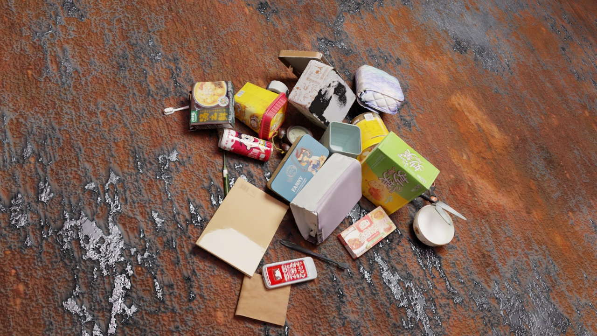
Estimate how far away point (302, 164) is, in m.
1.056
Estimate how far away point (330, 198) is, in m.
1.019
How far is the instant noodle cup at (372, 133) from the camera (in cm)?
120.9
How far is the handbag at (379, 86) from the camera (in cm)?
127.2
